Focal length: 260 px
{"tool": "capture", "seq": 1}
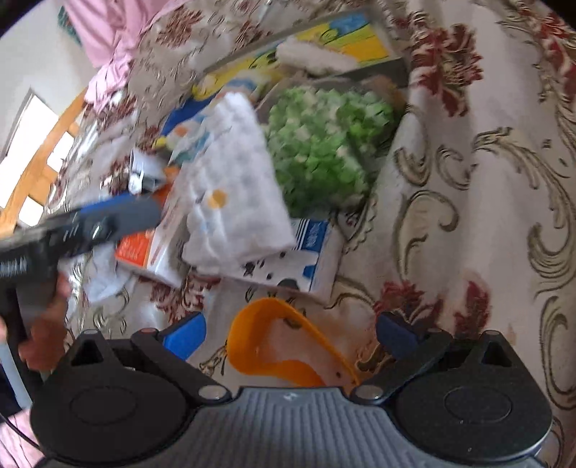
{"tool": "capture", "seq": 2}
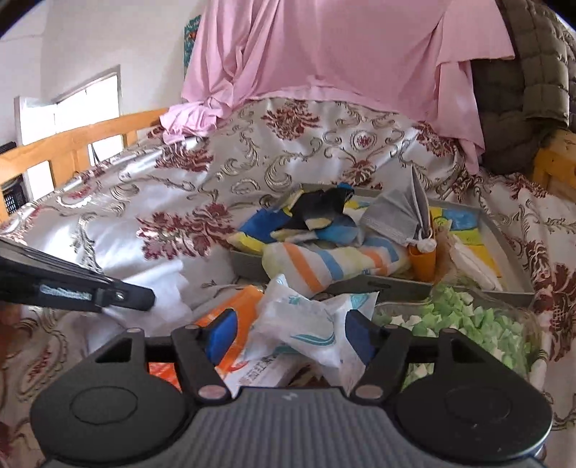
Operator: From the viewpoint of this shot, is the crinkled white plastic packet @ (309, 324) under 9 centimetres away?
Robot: No.
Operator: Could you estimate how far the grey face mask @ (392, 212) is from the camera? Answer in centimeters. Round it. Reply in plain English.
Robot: 28 centimetres from the camera.
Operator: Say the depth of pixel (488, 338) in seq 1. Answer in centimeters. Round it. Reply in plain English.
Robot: About 7 centimetres.
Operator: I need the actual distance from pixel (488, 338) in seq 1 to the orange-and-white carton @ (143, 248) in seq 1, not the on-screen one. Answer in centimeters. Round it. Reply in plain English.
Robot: My estimate is 28 centimetres.
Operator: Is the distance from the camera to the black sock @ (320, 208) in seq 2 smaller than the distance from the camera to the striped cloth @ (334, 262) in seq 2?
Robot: No.
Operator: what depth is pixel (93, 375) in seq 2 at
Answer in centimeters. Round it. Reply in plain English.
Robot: About 5 centimetres.
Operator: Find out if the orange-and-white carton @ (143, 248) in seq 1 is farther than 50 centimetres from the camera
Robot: No.
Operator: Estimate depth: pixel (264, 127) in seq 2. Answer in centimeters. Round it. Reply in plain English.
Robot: Roughly 61 centimetres from the viewpoint.
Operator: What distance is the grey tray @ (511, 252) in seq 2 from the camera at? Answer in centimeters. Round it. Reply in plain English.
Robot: The grey tray @ (511, 252) in seq 2 sits about 27 centimetres away.
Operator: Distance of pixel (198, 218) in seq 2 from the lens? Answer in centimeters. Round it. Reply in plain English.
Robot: The camera is 41 centimetres from pixel (198, 218) in seq 2.
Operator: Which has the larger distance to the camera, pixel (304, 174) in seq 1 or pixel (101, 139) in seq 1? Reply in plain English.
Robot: Pixel (101, 139) in seq 1 is deeper.
